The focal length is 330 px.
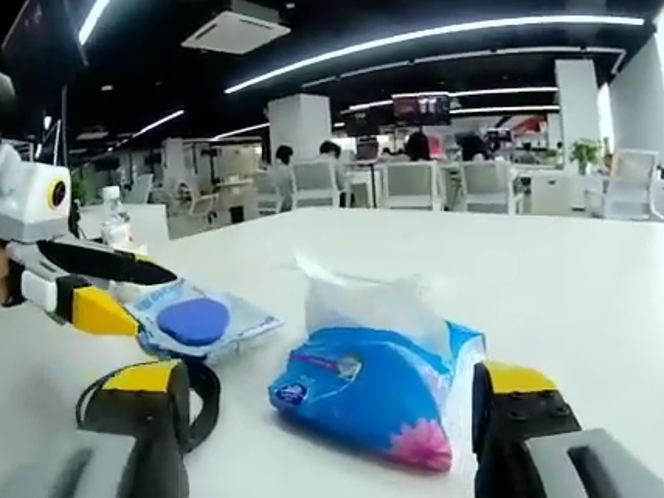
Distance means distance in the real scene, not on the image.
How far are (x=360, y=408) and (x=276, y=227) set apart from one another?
84.3 cm

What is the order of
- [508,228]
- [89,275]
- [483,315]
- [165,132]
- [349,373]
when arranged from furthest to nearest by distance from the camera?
[165,132]
[508,228]
[483,315]
[89,275]
[349,373]

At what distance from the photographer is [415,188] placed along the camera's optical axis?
272.3 centimetres

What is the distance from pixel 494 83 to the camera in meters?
4.468

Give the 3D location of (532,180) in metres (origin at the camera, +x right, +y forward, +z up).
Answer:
(1.826, 2.556, 0.585)

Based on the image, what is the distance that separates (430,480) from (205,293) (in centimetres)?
35.9

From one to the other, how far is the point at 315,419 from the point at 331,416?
0.012m

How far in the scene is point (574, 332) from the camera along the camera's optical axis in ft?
0.881

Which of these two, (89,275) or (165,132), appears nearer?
(89,275)

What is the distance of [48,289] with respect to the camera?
15.0 centimetres

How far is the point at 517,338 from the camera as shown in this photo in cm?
28.7

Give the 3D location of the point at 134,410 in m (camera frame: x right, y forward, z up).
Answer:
(-0.053, 0.070, -0.045)

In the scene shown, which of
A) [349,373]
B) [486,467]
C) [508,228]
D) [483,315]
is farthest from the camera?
[508,228]

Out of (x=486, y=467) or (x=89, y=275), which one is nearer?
(x=486, y=467)

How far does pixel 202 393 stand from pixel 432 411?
18.0 centimetres

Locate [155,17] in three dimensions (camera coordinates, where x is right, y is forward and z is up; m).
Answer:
(-1.733, 2.323, 2.259)

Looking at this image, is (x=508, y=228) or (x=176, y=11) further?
(x=176, y=11)

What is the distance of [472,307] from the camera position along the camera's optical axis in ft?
1.210

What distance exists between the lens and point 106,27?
214.2 cm

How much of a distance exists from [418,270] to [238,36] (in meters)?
3.407

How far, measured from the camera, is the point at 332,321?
225 mm

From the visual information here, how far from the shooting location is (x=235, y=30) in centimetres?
268.4

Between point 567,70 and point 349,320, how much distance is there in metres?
5.575
